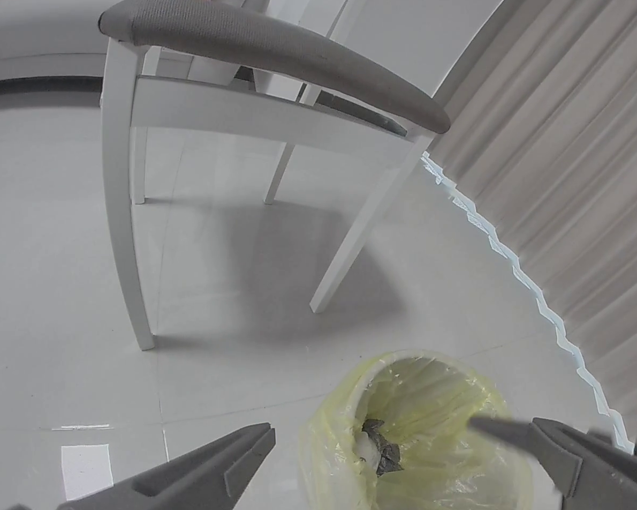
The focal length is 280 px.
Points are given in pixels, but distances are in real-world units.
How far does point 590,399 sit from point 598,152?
3.838 feet

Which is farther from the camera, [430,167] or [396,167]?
[430,167]

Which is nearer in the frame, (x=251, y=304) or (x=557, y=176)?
(x=251, y=304)

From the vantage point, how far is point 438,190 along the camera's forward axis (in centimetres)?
154.9

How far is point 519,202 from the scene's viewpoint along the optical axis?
4.112ft

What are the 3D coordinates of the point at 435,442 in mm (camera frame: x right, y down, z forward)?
(155, 267, 316)

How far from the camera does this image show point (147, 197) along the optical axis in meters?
0.67

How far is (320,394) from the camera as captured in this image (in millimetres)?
470

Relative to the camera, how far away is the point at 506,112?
4.380 feet

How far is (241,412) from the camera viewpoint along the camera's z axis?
40.7 centimetres

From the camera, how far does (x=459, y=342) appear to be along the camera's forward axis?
684 millimetres

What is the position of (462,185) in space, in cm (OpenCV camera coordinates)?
(87.5, -46.3, 158.0)

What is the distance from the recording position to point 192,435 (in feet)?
1.18

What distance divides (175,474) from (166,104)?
252 millimetres

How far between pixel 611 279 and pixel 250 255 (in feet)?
4.79

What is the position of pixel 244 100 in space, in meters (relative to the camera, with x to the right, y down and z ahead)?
(-0.070, -0.135, 0.237)

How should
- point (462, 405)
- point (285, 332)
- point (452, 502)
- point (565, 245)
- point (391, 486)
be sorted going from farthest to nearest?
1. point (565, 245)
2. point (285, 332)
3. point (462, 405)
4. point (391, 486)
5. point (452, 502)

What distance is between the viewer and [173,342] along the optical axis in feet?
1.49

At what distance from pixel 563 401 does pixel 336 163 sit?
132.6 centimetres

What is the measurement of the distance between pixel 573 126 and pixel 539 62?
0.49 meters

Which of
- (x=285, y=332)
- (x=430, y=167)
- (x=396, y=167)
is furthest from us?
(x=430, y=167)

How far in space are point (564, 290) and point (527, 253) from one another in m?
0.29

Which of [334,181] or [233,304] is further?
[334,181]
